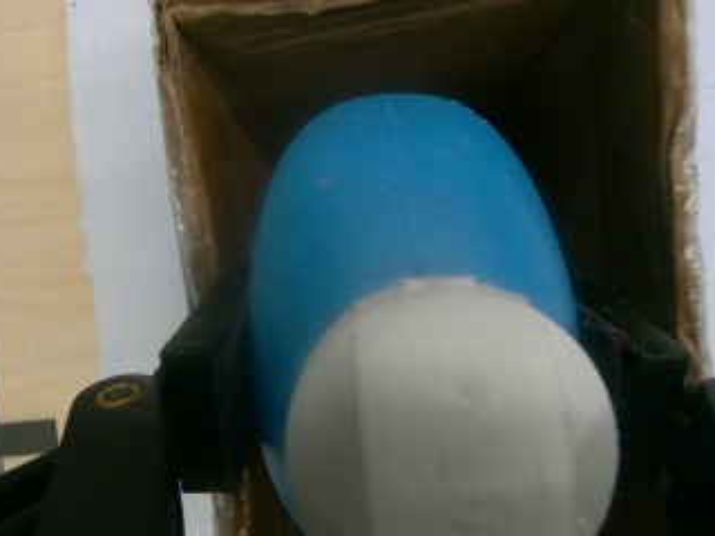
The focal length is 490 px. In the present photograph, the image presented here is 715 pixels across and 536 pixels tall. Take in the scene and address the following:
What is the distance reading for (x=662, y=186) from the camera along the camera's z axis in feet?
0.31

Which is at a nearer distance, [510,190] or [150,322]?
[510,190]

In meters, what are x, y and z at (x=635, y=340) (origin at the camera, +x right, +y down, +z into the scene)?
(0.042, 0.011, 0.074)

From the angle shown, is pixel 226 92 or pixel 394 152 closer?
pixel 394 152

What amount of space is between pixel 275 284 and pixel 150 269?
22.0cm

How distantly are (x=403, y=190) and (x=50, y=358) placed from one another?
0.31 m

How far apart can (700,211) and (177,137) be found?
0.835 feet

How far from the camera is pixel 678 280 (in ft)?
0.30

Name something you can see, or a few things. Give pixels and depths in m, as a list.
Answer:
- white cap (450, 412): 0.054 m
- blue bottle (405, 211): 0.075 m
- box (204, 202): 0.102 m

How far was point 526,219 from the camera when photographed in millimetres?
81

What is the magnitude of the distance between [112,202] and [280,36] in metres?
0.20

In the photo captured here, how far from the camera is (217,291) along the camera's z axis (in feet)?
0.28

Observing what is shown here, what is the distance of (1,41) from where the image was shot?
0.946ft

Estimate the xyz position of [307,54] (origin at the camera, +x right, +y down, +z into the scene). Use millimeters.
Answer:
(-12, -49, 112)

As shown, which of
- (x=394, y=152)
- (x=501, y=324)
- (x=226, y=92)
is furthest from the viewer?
(x=226, y=92)

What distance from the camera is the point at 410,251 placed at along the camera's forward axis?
72 millimetres

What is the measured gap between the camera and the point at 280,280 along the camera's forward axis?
0.256 feet

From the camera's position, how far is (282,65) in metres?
0.12
